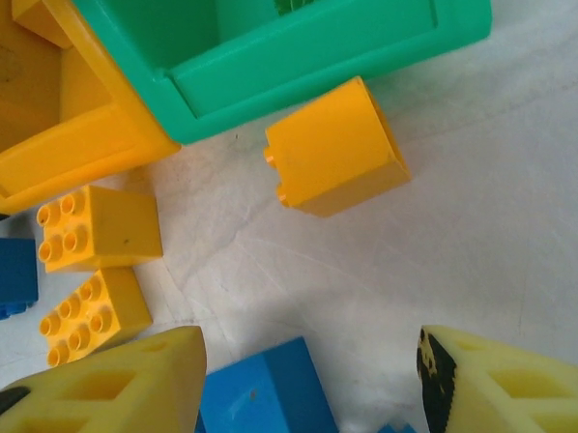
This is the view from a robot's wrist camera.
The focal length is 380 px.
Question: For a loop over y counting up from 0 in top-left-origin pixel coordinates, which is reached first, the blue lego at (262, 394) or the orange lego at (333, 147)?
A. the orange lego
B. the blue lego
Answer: A

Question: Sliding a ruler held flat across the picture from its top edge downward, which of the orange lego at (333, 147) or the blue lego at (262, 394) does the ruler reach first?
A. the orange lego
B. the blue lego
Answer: A

